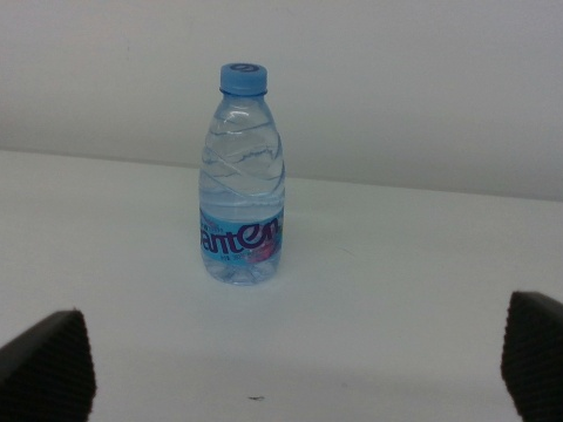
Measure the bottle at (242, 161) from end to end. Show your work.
Actual span ~ 16.2 cm
Endpoints: (242, 63), (242, 284)
Span in pixels = 284 - 63 = 221 px
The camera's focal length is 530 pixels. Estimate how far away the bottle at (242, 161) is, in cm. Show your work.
Depth = focal length * actual span / span in pixels = 530 * 16.2 / 221 = 38.9 cm
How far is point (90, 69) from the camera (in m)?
0.594
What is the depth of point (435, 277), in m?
0.441
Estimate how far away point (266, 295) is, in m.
0.403
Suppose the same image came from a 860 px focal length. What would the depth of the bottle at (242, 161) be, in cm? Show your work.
Depth = focal length * actual span / span in pixels = 860 * 16.2 / 221 = 63.0 cm
